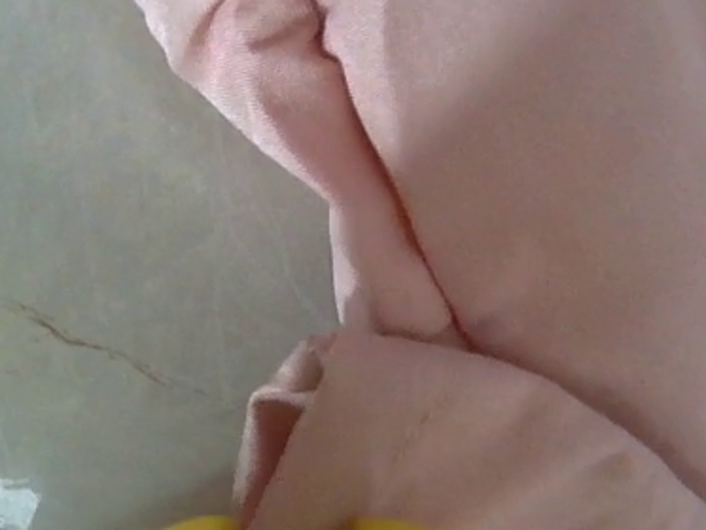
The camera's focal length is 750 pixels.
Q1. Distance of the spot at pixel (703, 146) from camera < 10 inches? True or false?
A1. True.

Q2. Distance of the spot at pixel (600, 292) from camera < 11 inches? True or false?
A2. True.

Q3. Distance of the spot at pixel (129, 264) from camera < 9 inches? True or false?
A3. True.

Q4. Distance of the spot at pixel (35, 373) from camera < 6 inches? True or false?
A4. True.

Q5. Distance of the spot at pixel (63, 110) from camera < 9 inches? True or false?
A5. True.

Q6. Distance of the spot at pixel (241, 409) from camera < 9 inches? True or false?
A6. True.

